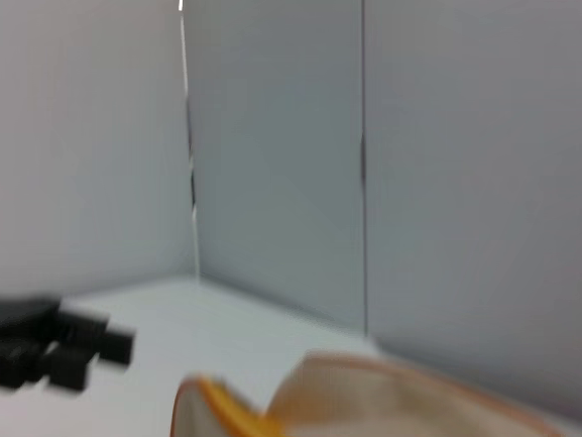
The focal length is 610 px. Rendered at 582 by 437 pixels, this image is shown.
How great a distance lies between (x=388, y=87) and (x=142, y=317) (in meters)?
0.443

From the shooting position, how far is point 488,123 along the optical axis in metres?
0.528

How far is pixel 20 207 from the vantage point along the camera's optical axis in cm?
82.5

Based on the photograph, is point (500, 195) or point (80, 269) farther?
point (80, 269)

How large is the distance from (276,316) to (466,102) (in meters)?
0.382

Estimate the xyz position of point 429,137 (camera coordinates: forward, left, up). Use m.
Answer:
(0.578, -0.130, 0.076)

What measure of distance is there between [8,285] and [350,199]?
48.4cm

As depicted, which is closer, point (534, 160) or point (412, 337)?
point (534, 160)

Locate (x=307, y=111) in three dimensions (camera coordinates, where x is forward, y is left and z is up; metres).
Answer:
(0.711, -0.019, 0.124)

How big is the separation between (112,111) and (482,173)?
1.830ft

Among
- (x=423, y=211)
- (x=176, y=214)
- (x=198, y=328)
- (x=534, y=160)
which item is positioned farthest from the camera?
(x=176, y=214)

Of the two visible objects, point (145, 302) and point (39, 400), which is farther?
point (145, 302)

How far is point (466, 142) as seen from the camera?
0.548 meters

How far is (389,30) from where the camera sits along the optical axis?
0.599m

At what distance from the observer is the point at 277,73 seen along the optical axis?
2.440ft

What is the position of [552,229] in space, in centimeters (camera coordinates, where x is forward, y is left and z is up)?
(49.6, -21.1, -0.9)

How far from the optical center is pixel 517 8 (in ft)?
1.619

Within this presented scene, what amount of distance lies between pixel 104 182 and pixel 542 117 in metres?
0.616

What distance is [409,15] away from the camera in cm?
57.9

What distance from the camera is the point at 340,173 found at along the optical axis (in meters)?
0.680

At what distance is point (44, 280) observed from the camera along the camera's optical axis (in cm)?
85.5

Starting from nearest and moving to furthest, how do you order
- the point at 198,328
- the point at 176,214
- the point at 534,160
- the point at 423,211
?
the point at 534,160
the point at 423,211
the point at 198,328
the point at 176,214

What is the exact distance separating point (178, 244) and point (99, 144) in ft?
0.642
